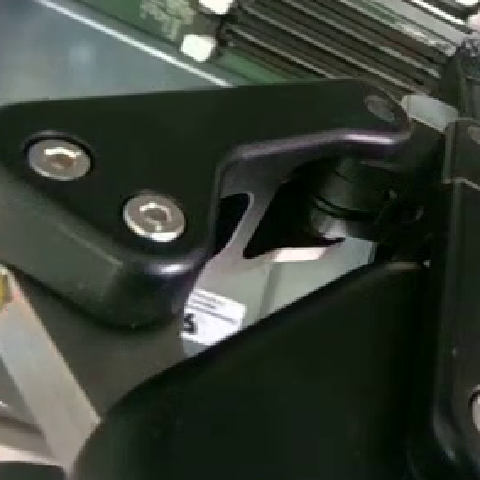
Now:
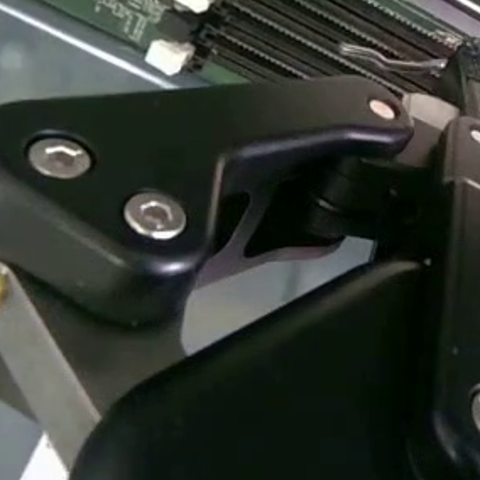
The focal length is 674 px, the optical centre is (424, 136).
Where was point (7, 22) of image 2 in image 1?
[78, 27]
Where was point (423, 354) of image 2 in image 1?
on the gripper
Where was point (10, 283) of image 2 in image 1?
on the gripper
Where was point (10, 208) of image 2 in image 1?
on the gripper
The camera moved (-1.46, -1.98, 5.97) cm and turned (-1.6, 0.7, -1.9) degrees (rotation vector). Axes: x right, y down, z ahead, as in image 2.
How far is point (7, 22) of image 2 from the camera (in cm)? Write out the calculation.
In image 1: (78, 27)
Lens distortion: too large to triangulate
Depth ≈ 17.4 cm
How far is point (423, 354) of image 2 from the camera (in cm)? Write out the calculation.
In image 1: it moves with the camera, so can't triangulate
Depth ≈ 7.0 cm
